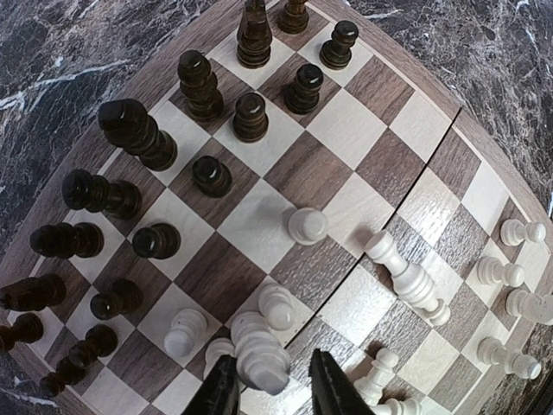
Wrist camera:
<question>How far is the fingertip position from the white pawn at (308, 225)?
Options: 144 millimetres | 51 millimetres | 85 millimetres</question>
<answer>51 millimetres</answer>
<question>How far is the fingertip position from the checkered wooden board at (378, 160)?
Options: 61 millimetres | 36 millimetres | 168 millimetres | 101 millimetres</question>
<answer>101 millimetres</answer>
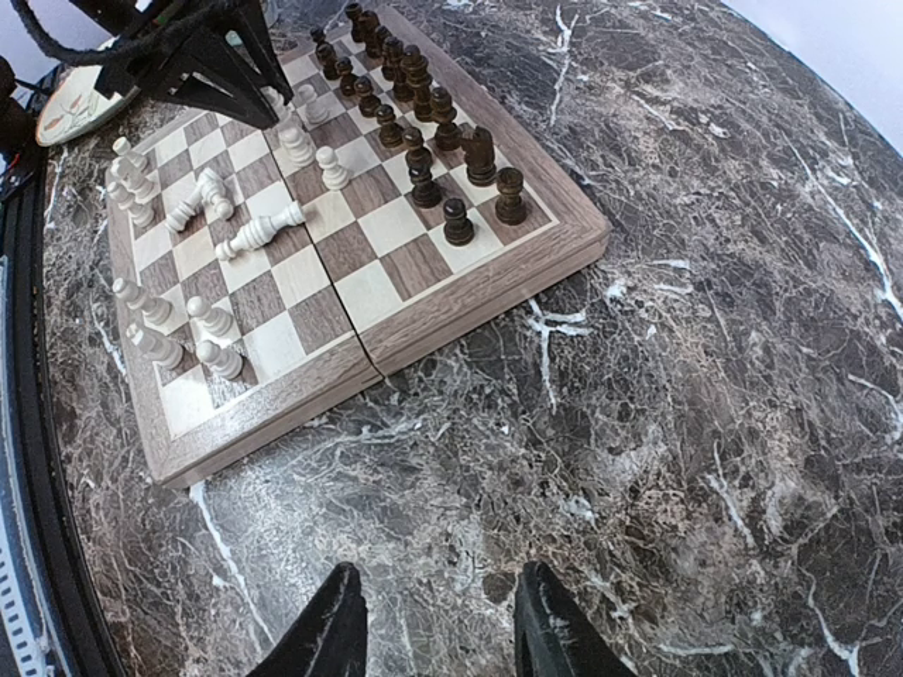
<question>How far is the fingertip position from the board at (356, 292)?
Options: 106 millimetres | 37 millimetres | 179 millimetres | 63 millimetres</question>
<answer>179 millimetres</answer>
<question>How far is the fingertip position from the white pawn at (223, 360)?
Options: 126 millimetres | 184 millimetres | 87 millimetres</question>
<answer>184 millimetres</answer>
